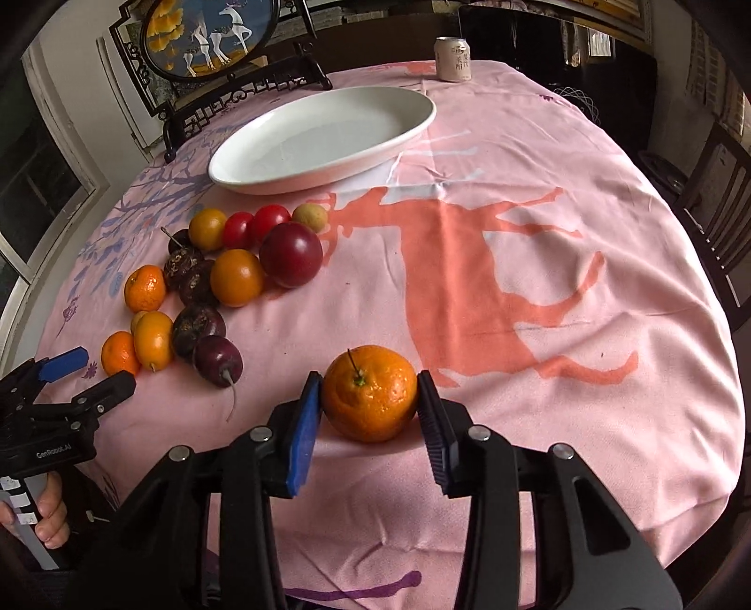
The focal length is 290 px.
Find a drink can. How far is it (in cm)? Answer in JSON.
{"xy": [449, 64], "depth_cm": 35.8}
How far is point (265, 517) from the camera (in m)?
0.047
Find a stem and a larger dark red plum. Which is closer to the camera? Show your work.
Stem: at (358, 371), depth: about 11.0 cm
Larger dark red plum: at (290, 255), depth: about 15.7 cm
Compare the depths: 11.0 < 15.7
Closer: stem
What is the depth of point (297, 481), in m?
0.066
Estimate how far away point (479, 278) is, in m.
0.156
